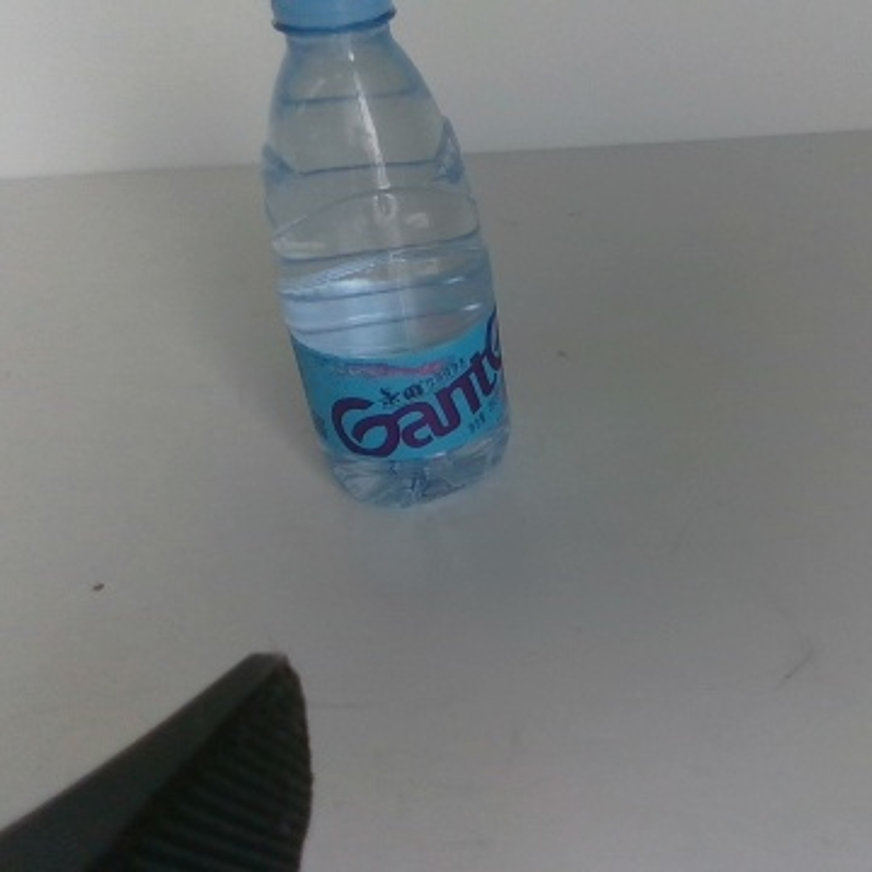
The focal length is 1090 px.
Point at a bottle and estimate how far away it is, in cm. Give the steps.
Pixel: (369, 202)
Endpoints: (277, 262), (480, 232)
Span in pixels = sqrt((480 - 277)**2 + (262 - 232)**2) = 205 px
Real span ~ 6.1 cm
Depth = focal length * real span / span in pixels = 1090 * 6.1 / 205 = 32.4 cm
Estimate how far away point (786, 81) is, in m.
0.611
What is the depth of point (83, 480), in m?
0.389
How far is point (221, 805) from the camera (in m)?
0.095
